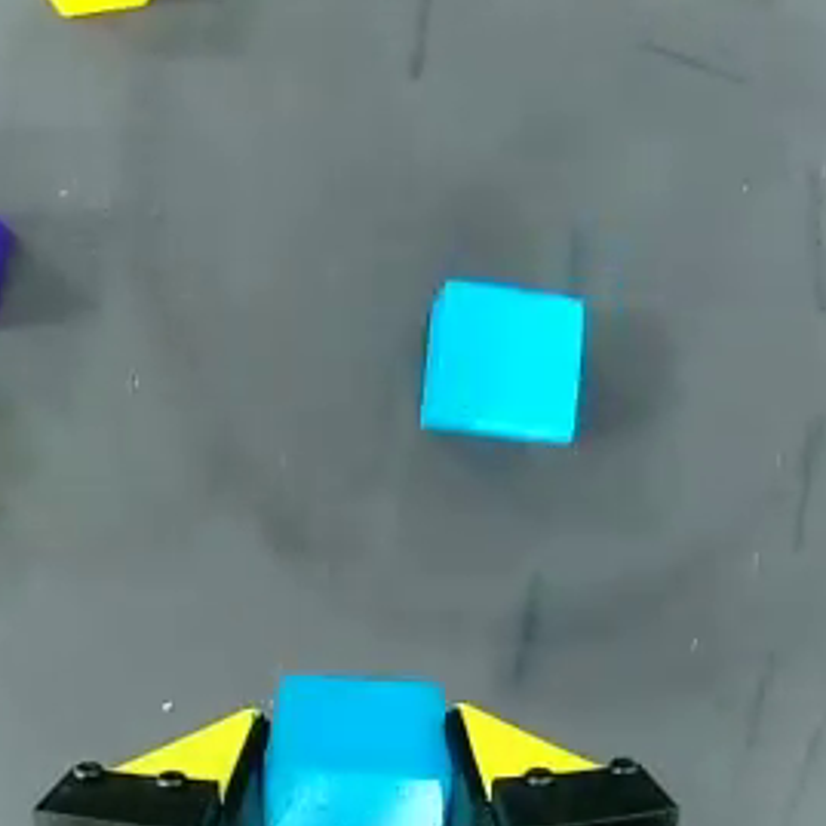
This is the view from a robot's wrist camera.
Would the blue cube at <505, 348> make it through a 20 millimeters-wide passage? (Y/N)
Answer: N.
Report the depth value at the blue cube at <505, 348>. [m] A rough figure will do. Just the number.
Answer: 0.13
